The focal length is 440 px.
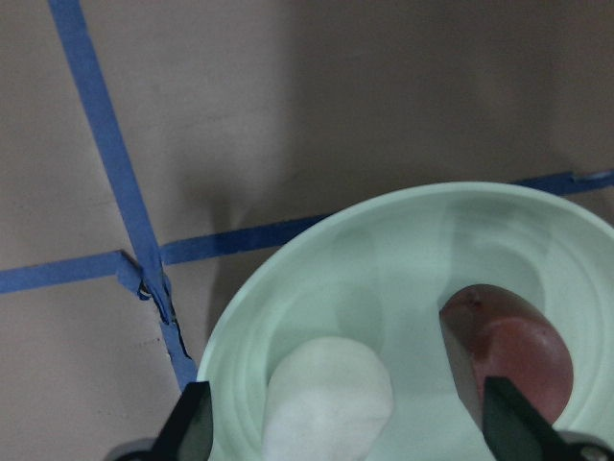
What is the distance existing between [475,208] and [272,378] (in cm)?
10.8

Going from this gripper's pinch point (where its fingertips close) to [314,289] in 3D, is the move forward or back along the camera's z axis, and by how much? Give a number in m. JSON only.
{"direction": "forward", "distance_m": 0.023}

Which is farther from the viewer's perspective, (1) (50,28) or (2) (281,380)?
(2) (281,380)

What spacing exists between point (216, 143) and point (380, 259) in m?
0.079

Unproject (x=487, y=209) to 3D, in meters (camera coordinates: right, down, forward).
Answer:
(0.067, -0.009, 0.169)

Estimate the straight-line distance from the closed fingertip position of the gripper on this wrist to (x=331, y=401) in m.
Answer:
0.008

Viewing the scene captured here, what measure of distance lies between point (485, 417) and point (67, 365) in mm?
171

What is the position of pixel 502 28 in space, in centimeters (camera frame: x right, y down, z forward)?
(6.9, -7.3, 15.9)

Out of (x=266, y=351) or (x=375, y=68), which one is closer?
(x=375, y=68)

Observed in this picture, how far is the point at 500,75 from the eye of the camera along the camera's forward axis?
0.540 feet

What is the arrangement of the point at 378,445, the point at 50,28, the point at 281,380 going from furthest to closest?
the point at 378,445 > the point at 281,380 > the point at 50,28

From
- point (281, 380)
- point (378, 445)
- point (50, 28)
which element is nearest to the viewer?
point (50, 28)

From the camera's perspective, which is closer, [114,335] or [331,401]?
[331,401]

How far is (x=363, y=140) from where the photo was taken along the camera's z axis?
169 millimetres

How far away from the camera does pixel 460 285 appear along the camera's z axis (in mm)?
190

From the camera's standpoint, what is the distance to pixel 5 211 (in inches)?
6.60

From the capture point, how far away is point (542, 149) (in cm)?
17.6

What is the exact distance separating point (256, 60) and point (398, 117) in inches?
2.20

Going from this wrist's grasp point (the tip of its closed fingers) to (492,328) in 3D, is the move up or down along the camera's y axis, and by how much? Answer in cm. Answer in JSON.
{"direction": "up", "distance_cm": 2.2}

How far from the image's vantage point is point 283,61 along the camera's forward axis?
0.157 meters

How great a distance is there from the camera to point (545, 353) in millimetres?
164

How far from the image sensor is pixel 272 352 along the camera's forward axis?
193mm

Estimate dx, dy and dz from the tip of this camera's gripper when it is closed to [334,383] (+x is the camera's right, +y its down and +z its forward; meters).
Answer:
(-0.003, -0.001, 0.006)

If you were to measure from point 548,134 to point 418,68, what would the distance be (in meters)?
0.060

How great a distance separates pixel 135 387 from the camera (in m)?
0.202

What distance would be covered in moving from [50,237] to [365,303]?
0.422 ft

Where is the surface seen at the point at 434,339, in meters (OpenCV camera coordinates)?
(0.056, 0.048, 0.199)
